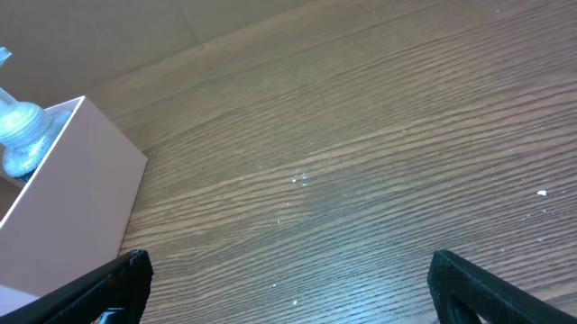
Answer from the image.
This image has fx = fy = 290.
What is the current distance between the fingertips and the bottle? Report lengths in centimetres.
Answer: 28.1 centimeters.
